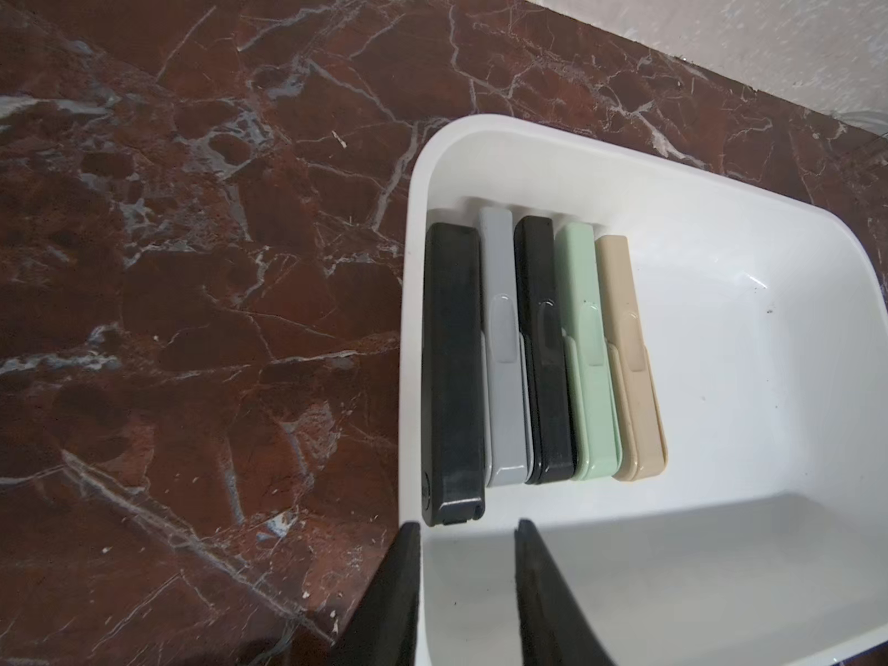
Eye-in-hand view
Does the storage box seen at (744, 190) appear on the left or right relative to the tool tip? Right.
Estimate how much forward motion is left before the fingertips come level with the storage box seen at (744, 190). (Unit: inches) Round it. 7in.
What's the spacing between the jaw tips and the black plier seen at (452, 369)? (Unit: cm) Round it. 9cm.
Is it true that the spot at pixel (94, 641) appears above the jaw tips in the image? No.
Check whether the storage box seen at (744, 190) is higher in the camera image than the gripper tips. Yes.
